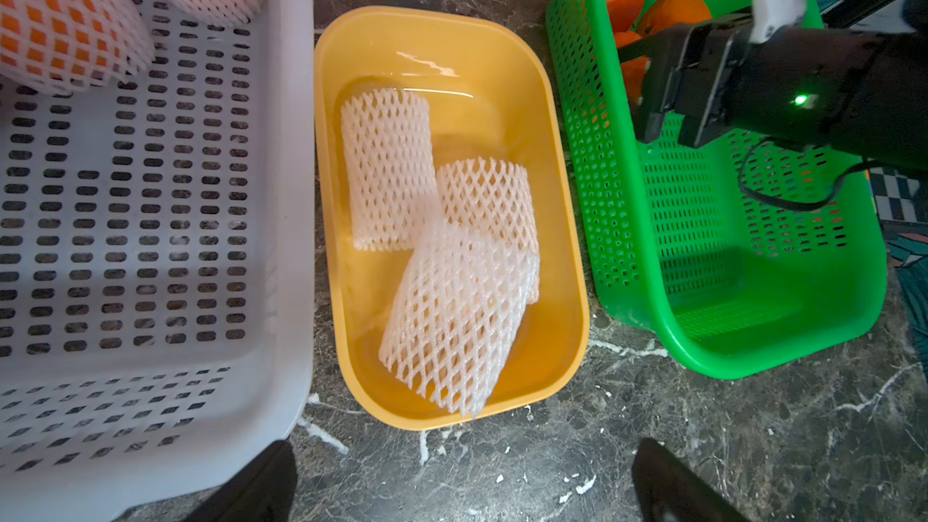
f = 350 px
<question>How much space is there between your fingertips and the yellow tub at 548,120 in inches?</question>
<answer>around 8.7 inches</answer>
<question>Along the gripper's forward direction, how far do the fingertips have left to the white basket at 134,416 in inches?</question>
<answer>around 1.9 inches</answer>
<question>Relative to the gripper, is the white basket at 134,416 on the left? (Y/N)</question>
<answer>Y</answer>
